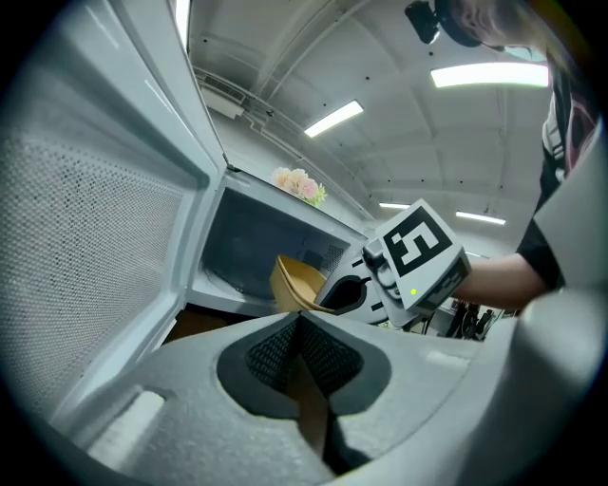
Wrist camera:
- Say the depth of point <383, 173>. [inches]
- approximately 146 in
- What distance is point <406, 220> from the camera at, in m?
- approximately 0.12 m
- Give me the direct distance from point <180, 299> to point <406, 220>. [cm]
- approximately 30 cm
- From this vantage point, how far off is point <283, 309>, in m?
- approximately 0.20 m
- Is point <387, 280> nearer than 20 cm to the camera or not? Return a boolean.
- true
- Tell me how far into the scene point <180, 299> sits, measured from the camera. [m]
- approximately 0.17 m
